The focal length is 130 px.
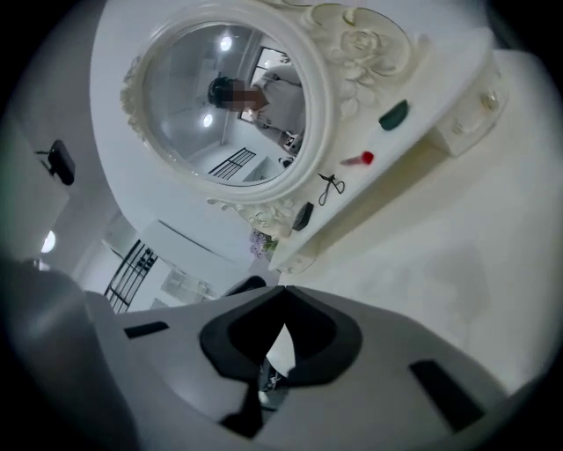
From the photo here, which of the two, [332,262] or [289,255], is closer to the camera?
[332,262]

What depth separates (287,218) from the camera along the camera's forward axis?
1.380 ft

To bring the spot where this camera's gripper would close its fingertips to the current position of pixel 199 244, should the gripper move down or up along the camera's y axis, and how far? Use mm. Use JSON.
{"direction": "down", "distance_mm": 126}

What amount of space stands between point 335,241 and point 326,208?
116mm

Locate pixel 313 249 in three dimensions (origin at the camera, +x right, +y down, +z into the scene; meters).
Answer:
(0.086, 0.076, 0.376)

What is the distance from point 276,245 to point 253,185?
26.0 centimetres

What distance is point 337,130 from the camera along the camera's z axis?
0.689ft

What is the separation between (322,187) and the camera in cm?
29.2

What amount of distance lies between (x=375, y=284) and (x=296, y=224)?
0.214 metres

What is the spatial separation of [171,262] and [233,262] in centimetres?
51.5

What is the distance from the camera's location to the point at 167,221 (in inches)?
34.71

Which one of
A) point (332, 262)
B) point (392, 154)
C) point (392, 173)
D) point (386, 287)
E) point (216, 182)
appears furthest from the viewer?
point (216, 182)

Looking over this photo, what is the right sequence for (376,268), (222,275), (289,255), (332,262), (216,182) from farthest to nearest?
(222,275), (216,182), (289,255), (332,262), (376,268)

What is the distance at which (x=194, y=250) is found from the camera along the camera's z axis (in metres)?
0.993

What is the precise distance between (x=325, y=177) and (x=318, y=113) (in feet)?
0.420

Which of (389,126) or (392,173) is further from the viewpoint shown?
(392,173)

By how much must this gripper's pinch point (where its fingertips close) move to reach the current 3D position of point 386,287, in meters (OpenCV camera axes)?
(0.150, 0.037, 0.041)

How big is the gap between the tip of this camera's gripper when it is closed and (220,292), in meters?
1.089

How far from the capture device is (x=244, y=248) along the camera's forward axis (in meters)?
0.811

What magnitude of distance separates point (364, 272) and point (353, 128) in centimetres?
26.1

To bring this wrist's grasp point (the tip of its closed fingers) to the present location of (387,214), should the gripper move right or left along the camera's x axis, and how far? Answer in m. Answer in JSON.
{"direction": "right", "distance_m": 0.190}

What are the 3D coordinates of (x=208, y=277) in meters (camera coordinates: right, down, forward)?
(-0.615, 0.435, 0.949)

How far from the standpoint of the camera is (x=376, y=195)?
24.4cm

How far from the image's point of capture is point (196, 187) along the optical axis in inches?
16.41

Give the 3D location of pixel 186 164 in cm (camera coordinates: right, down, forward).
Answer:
(-35.4, -21.6, 39.9)

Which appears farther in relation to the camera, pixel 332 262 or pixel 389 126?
pixel 332 262

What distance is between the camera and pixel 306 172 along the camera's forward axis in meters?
0.281
